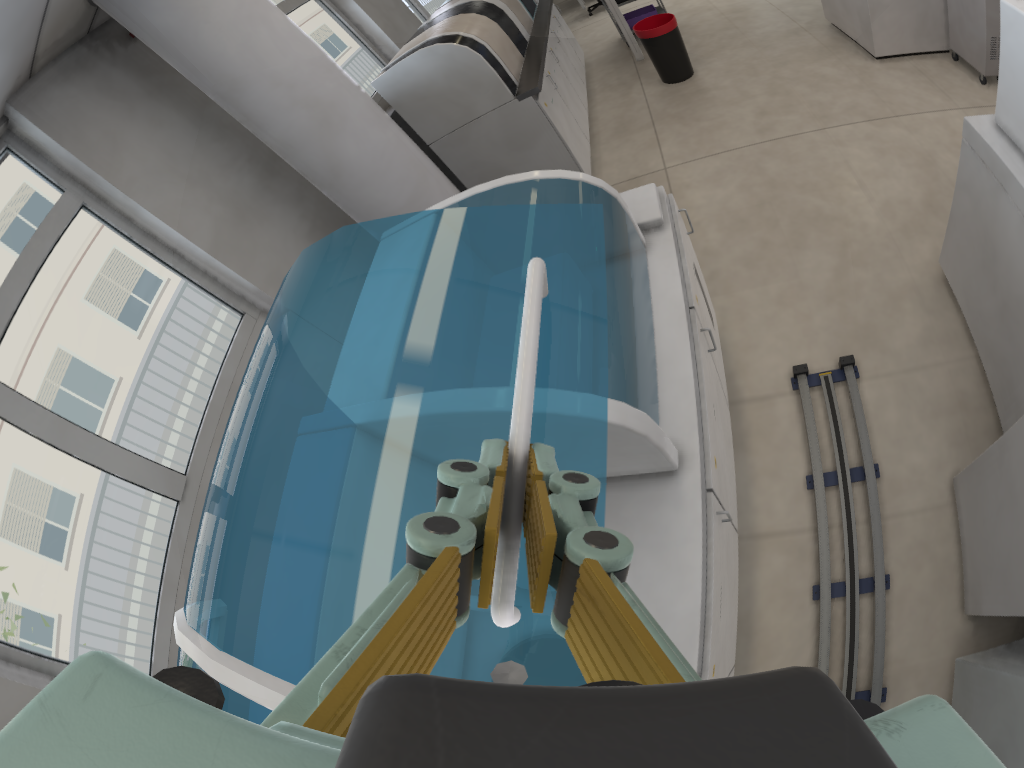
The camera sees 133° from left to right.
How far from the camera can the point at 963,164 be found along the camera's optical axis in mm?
882

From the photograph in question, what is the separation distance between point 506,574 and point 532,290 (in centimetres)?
15.2

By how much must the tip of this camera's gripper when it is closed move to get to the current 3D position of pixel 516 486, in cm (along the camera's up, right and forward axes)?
(0.2, 0.0, -0.3)

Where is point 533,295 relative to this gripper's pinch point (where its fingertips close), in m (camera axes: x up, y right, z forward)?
(0.098, 0.011, 0.045)

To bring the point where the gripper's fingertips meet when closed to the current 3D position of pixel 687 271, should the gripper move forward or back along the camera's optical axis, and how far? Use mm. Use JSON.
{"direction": "forward", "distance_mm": 1017}

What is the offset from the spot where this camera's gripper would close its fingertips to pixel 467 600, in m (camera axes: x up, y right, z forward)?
(-0.018, -0.015, -0.075)

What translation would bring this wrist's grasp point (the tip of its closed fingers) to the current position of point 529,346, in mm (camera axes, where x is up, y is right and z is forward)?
(68, 8, 30)

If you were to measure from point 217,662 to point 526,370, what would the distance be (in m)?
0.268

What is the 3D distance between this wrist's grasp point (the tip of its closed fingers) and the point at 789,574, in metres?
1.729

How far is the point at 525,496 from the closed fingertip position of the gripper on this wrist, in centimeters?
0.6

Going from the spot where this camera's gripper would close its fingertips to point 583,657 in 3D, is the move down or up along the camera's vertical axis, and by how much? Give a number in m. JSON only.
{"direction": "down", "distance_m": 0.029}

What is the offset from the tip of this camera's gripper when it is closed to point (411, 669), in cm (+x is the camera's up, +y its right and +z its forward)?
(-1.8, -2.5, -11.3)

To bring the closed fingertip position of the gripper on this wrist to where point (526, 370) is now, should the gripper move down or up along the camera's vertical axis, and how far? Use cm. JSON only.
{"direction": "up", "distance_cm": 5.5}

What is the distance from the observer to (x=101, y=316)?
21.298 ft

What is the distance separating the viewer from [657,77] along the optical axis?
3277 mm

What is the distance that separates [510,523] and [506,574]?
0.90 inches

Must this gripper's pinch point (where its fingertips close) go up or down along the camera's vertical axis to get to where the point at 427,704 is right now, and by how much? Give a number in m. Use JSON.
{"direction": "up", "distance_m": 0.031}

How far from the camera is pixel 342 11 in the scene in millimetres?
2550

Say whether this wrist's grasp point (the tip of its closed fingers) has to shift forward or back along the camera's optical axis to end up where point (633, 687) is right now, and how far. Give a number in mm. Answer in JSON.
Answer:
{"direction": "back", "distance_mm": 178}

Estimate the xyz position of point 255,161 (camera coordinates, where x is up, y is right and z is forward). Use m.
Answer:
(1.131, -1.304, 1.791)
